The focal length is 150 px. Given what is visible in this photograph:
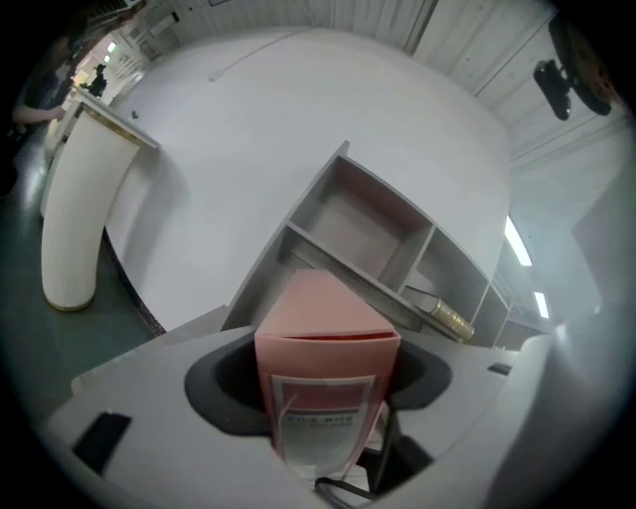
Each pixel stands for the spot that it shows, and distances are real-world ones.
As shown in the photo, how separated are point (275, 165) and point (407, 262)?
0.51 metres

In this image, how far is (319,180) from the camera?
1.080 feet

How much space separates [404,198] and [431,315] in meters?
0.28

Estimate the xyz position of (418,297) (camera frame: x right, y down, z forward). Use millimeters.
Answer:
(261, 116, 346)

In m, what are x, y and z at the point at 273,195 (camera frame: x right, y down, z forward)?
(-0.150, -0.192, 0.461)

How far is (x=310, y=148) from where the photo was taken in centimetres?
46.8

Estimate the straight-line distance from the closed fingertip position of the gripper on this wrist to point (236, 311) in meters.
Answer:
0.32

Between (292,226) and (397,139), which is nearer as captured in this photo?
(292,226)

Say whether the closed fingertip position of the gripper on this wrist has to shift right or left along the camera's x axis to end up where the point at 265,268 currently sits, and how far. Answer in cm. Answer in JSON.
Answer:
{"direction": "left", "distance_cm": 14.4}

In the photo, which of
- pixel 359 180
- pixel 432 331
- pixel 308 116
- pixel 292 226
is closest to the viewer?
pixel 292 226

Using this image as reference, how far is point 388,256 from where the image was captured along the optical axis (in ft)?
1.48

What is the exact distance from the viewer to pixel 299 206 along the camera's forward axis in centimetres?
32.2

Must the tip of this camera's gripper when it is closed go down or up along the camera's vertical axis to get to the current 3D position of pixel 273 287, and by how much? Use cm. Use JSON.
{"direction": "down", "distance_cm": 4.9}

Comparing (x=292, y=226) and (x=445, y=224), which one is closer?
(x=292, y=226)

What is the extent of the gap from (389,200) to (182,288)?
0.76 meters

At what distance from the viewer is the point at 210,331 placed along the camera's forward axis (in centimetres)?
29.3

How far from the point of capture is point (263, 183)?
0.46 metres

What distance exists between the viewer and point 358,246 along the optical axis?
17.75 inches

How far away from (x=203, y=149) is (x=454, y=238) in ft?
3.57

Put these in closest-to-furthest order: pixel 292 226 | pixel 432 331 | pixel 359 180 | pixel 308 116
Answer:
1. pixel 292 226
2. pixel 359 180
3. pixel 432 331
4. pixel 308 116

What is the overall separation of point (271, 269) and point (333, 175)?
1.059 feet

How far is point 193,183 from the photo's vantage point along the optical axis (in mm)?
459

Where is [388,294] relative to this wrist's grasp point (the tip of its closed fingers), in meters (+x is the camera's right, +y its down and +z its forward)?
(0.160, 0.047, 0.233)

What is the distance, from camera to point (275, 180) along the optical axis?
1.518 feet

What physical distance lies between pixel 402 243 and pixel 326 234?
0.794ft

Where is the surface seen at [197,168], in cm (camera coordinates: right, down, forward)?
(-49.9, -34.9, 46.2)
